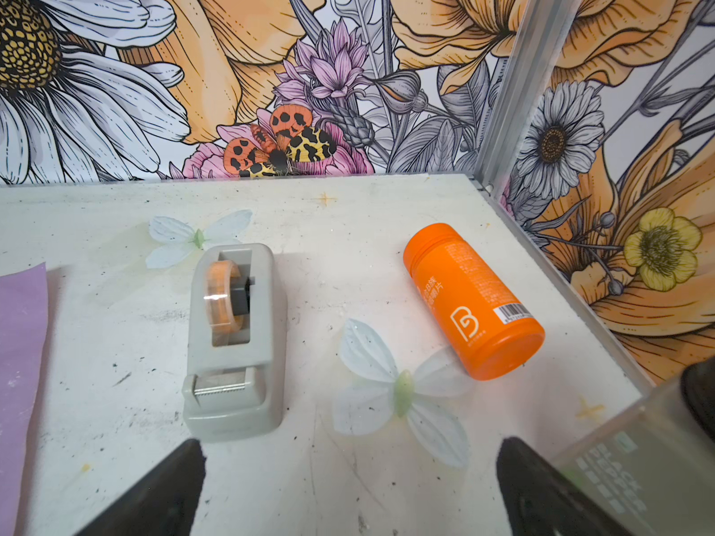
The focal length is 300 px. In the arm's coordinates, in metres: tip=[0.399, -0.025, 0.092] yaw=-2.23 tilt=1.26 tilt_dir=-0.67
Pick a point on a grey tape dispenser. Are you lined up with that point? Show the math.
Grey tape dispenser: at (239, 306)
Spot straight below the gripper: (344, 516)
Offset right in the picture ≈ -0.067 m
Offset up in the picture ≈ 0.095 m
Picture right, in the arm's axes = (cos(yaw), sin(yaw)) = (cos(-2.23), sin(-2.23)) = (-0.612, -0.790)
Picture up, in the arm's axes = (-sin(yaw), cos(yaw)) = (0.790, -0.612)
Move = offset right * picture right + offset up * picture up = -0.067 * (-0.612, -0.790) + 0.095 * (0.790, -0.612) = (0.116, -0.005) m
New position = tip + move = (0.399, -0.025) + (0.116, -0.005) = (0.515, -0.030) m
Length of the move = sqrt(0.116^2 + (-0.005)^2) = 0.116 m
Lined up (within 0.02 m)? 0.116 >= 0.02, so no
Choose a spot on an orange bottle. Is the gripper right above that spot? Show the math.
Orange bottle: at (492, 330)
Spot straight below the gripper: (344, 516)
Offset right in the picture ≈ 0.088 m
Offset up in the picture ≈ 0.077 m
Picture right, in the arm's axes = (cos(yaw), sin(yaw)) = (cos(-2.23), sin(-2.23)) = (-0.612, -0.790)
Picture up, in the arm's axes = (-sin(yaw), cos(yaw)) = (0.790, -0.612)
Move = offset right * picture right + offset up * picture up = 0.088 * (-0.612, -0.790) + 0.077 * (0.790, -0.612) = (0.007, -0.117) m
New position = tip + move = (0.399, -0.025) + (0.007, -0.117) = (0.406, -0.142) m
Length of the move = sqrt(0.007^2 + (-0.117)^2) = 0.117 m
Lined up (within 0.02 m)? 0.117 >= 0.02, so no
